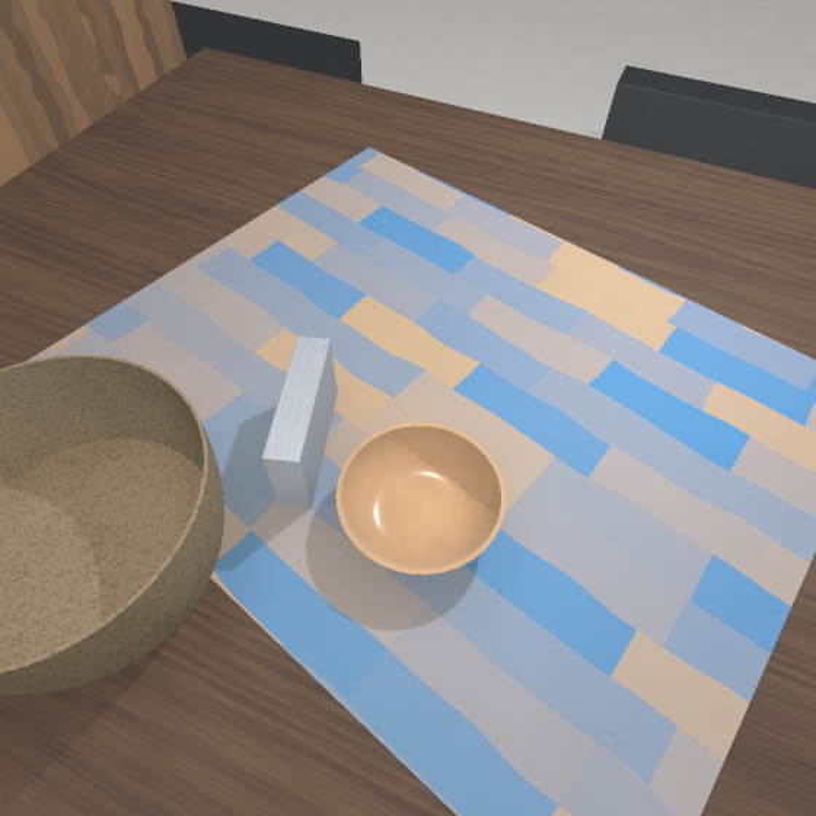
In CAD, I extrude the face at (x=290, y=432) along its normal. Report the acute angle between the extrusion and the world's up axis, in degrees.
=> 0
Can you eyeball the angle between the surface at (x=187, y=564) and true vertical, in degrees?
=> 2
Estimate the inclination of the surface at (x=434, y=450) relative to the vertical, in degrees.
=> 42
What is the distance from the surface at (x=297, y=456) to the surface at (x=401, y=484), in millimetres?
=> 87
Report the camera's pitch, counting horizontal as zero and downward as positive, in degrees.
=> 54
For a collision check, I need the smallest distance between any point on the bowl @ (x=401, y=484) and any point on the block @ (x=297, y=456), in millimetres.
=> 20
